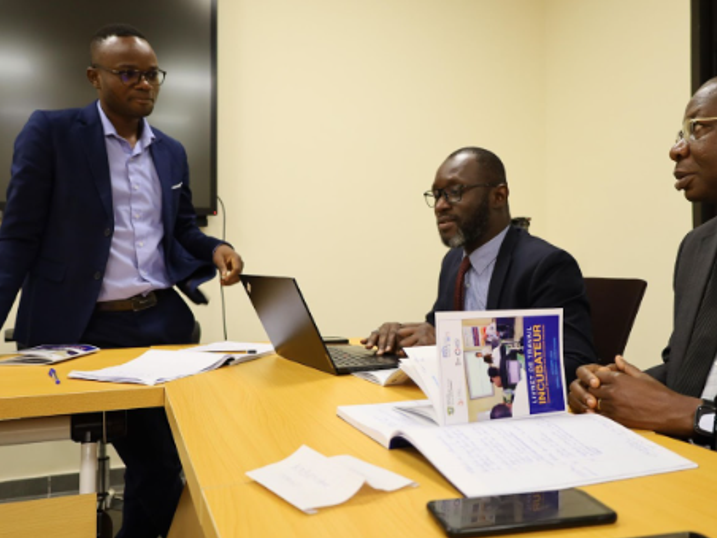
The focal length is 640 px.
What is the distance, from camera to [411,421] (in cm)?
104

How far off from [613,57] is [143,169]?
259 centimetres

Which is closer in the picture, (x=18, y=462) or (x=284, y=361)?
(x=284, y=361)

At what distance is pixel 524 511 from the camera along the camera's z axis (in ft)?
2.21

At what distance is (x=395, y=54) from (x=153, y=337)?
2254 millimetres

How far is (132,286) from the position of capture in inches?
81.6

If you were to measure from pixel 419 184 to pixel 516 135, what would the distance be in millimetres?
754

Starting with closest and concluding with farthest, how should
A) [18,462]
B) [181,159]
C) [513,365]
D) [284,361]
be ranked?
[513,365]
[284,361]
[181,159]
[18,462]

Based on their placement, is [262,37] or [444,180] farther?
[262,37]

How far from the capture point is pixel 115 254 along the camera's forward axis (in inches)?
82.1

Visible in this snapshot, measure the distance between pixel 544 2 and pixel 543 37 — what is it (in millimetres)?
226

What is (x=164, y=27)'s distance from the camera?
3.11 metres

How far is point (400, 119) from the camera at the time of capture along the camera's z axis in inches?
143

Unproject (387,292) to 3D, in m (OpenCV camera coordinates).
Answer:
(0.17, 0.13, 3.62)

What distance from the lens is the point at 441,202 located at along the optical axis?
2.04 metres

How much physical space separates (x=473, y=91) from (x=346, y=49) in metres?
0.82

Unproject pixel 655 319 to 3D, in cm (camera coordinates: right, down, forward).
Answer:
(152, 26, 320)

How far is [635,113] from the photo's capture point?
3292 mm

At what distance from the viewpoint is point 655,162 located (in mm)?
3153

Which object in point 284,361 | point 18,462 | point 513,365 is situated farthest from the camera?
point 18,462

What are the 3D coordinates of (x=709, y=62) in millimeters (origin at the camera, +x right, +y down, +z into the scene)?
(1681, -987, 2937)

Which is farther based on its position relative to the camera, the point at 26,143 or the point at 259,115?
the point at 259,115

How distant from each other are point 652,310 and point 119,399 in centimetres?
272
